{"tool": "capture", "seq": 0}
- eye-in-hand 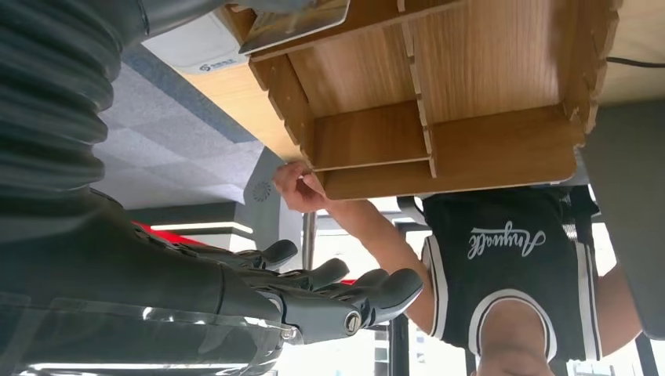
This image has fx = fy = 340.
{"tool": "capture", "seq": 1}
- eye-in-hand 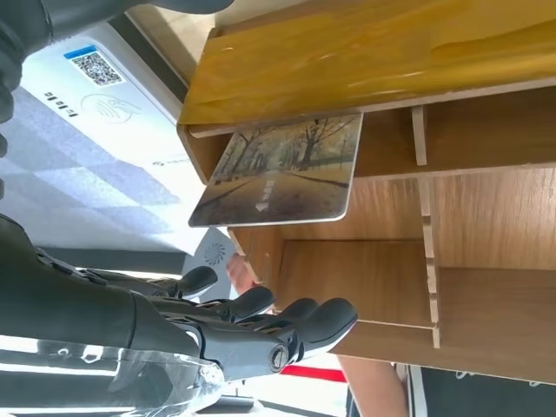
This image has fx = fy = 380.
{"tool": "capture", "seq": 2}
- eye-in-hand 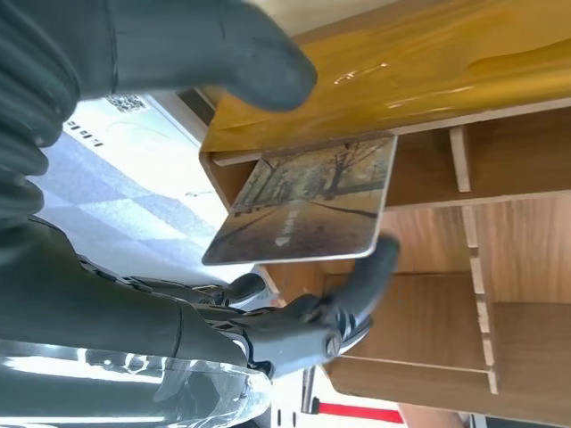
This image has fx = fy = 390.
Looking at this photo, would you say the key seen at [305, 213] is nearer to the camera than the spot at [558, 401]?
Yes
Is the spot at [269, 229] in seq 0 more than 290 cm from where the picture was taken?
No
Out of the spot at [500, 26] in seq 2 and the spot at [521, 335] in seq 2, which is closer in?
spot at [500, 26] in seq 2
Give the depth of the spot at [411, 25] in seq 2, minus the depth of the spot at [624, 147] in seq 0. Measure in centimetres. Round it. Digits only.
-20
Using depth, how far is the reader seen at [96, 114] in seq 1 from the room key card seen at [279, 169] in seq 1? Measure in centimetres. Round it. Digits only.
16
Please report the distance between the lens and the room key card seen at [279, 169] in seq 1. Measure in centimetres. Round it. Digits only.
13
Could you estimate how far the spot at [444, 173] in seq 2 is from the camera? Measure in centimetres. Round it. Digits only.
14
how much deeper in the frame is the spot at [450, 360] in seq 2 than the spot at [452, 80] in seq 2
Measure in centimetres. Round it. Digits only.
7
